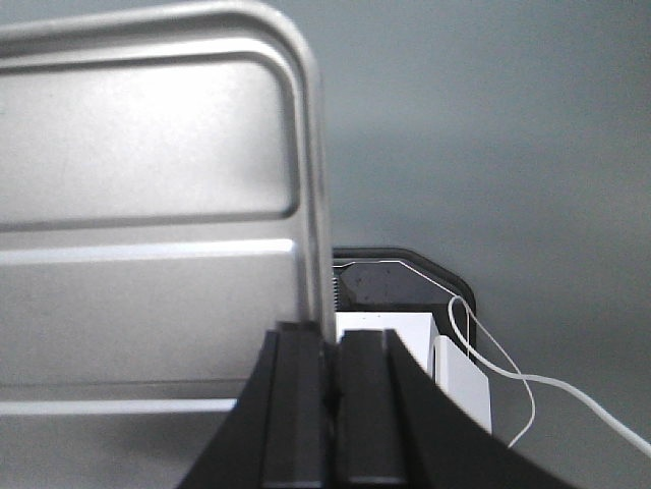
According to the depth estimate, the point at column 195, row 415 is 145 millimetres from the camera.
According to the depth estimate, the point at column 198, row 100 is 128 millimetres from the camera.
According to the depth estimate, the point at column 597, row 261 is 914 millimetres from the camera.
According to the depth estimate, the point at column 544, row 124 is 1042 millimetres from the camera.
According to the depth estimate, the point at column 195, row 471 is 74 millimetres from the camera.
